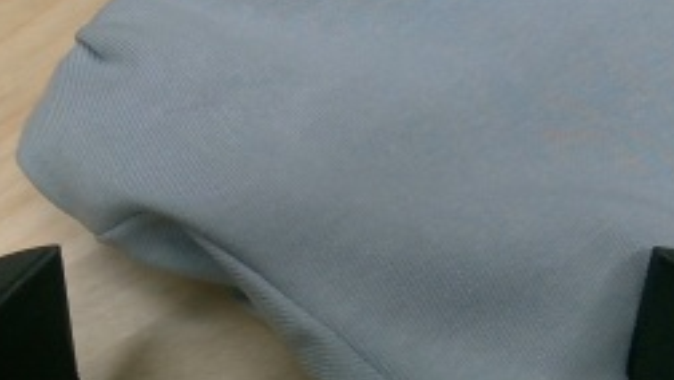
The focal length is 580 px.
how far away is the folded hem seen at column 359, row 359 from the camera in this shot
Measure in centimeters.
8.7 centimeters
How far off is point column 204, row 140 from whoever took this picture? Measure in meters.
0.100 meters
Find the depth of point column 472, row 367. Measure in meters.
0.089 meters
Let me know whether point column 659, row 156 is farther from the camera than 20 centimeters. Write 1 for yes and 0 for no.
0
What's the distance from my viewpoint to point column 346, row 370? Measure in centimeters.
8.6 centimeters
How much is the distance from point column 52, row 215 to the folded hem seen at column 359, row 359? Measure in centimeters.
6.6 centimeters
